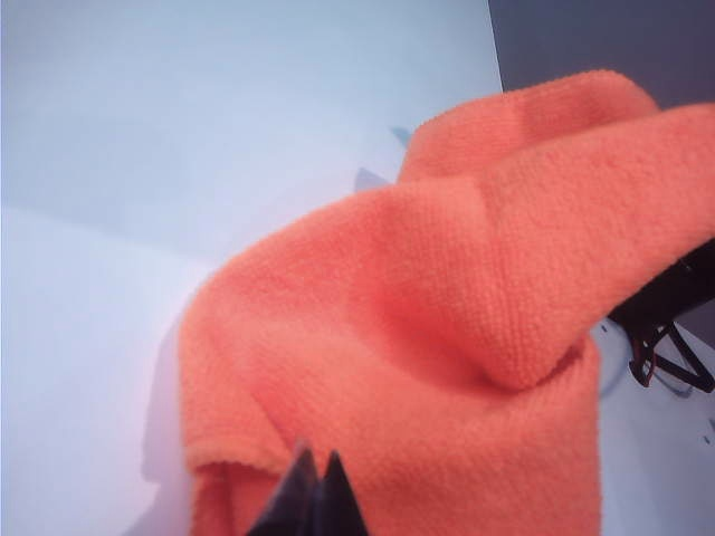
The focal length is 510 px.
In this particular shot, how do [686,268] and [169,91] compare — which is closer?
[169,91]

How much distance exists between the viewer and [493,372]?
14.4 centimetres

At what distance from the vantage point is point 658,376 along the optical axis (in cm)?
37.6

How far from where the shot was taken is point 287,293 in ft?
0.511

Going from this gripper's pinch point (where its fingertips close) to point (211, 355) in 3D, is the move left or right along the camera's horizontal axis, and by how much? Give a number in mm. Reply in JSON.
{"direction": "left", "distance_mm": 34}

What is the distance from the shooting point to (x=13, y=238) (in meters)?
0.138

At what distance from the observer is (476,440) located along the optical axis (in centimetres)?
13.0

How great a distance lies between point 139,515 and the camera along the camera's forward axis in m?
0.122

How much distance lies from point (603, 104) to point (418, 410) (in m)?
0.129

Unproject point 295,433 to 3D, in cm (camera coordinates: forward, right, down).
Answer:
(13.2, -1.9, 4.3)

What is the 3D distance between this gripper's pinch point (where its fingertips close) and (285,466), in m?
0.033

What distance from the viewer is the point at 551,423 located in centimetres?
13.4

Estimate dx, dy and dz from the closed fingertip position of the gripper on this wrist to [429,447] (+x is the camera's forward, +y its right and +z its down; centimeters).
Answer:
(3.4, 2.5, 0.7)

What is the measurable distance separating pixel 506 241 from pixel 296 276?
6.3 centimetres

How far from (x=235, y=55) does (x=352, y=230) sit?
143 millimetres

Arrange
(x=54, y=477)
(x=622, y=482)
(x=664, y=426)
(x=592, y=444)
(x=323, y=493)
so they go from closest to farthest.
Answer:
(x=323, y=493), (x=54, y=477), (x=592, y=444), (x=622, y=482), (x=664, y=426)

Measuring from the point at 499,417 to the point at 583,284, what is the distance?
0.042 meters

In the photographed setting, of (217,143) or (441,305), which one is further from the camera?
(217,143)

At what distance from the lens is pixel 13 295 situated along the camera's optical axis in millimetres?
131

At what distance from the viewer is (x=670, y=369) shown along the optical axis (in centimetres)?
36.2

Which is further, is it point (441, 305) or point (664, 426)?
point (664, 426)

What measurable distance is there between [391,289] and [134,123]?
0.374ft

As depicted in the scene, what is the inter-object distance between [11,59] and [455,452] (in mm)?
186

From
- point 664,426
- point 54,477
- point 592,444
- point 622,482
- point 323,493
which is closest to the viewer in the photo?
point 323,493

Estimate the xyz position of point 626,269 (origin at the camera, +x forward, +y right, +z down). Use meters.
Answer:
(0.139, 0.071, 0.000)

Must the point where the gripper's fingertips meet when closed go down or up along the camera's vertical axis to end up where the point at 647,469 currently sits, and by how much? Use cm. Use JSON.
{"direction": "down", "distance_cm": 7.7}

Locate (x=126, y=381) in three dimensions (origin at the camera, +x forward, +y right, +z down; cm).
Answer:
(13.7, -6.5, 3.0)
